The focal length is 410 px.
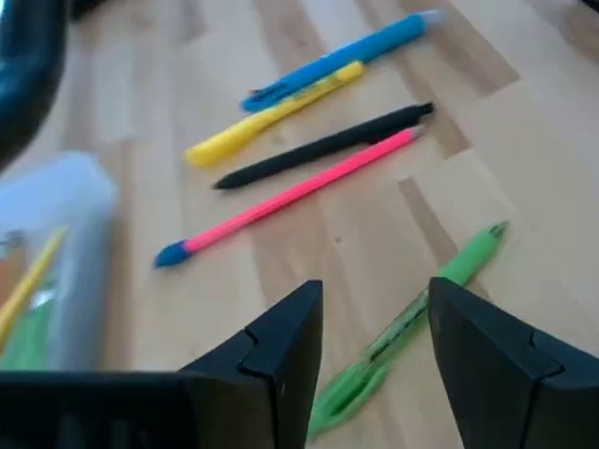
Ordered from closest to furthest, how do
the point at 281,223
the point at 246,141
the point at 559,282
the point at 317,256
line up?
the point at 559,282 < the point at 317,256 < the point at 281,223 < the point at 246,141

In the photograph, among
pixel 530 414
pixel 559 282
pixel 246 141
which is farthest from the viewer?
pixel 246 141

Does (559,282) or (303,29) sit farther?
(303,29)

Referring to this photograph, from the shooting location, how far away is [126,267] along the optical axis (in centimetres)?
27.7

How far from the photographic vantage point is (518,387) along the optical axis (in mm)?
59

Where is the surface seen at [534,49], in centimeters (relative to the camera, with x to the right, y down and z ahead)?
(13.3, -9.9, 21.5)

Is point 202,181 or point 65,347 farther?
point 202,181

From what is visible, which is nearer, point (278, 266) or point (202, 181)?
point (278, 266)

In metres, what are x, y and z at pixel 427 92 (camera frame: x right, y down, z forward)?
(0.076, -0.078, 0.235)

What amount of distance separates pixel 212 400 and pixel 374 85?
0.248m

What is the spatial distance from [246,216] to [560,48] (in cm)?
20.0

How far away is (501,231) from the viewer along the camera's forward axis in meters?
0.172

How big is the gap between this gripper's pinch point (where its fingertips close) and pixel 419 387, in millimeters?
79

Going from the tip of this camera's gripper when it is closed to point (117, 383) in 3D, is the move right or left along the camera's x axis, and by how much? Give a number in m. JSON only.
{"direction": "left", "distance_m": 0.037}

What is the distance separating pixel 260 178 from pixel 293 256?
0.063 meters

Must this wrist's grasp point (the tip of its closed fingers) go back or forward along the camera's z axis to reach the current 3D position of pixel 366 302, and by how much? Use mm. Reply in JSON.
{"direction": "forward", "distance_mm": 84}

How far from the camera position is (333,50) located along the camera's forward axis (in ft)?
0.954

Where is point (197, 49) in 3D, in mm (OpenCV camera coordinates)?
(-91, -158, 375)

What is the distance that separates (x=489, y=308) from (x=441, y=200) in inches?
4.96

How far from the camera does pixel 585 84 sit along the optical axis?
0.192 meters

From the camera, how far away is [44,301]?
0.265m

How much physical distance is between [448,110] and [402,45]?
7.0 cm

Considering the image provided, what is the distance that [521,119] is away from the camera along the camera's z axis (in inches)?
7.84

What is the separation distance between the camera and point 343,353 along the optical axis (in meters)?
0.185

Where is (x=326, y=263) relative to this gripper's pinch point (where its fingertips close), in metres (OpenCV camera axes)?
(-0.007, 0.000, 0.103)

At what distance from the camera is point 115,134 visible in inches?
14.38

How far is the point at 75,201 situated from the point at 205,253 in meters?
0.136
